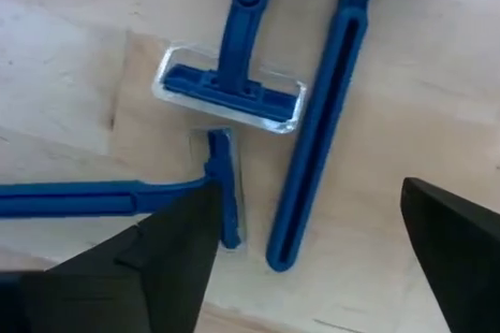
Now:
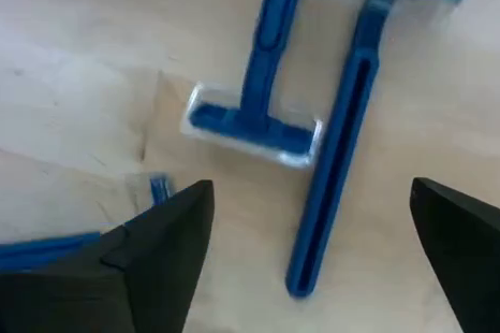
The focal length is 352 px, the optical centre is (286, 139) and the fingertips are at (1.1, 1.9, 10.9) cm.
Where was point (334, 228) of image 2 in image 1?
[316, 200]
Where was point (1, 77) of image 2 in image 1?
out of view
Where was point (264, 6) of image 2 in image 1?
out of view
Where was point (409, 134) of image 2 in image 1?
[396, 100]
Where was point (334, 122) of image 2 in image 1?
[319, 88]
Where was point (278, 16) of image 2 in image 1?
out of view
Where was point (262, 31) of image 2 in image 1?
out of view
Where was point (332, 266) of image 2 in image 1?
[313, 238]
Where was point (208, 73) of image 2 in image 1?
[181, 32]
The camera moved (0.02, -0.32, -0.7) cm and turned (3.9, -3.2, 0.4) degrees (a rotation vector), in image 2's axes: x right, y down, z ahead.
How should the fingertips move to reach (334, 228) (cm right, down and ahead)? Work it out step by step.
In image 1: (316, 200)
Lens distortion: small
With the camera's turn undone = (316, 200) rotated by (-3.9, 3.2, -0.4) degrees = (337, 225)
Shift in x = 337 − 334 = 3 px, too small to triangulate
Depth ≈ 12.3 cm
Right of the camera = (x − centre x) × depth / focal length = (334 − 286) × 12.3 / 352 = 1.7 cm
Down from the camera = (y − centre y) × depth / focal length = (228 − 139) × 12.3 / 352 = 3.1 cm
Offset = (right, down, depth) − fingertips = (1.7, 3.1, 12.3) − (1.1, 1.9, 10.9) = (0.6, 1.2, 1.4) cm
Between the fingers? maybe
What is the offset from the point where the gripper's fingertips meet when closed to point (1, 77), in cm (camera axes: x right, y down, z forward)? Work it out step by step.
In image 1: out of view, so can't triangulate
Depth ≈ 13.1 cm
Right of the camera ≈ -10.8 cm
Down from the camera ≈ -2.3 cm
Offset = (right, down, depth) − fingertips = (-10.8, -2.3, 13.1) − (1.1, 1.9, 10.9) = (-11.9, -4.2, 2.2) cm
Between the fingers? no
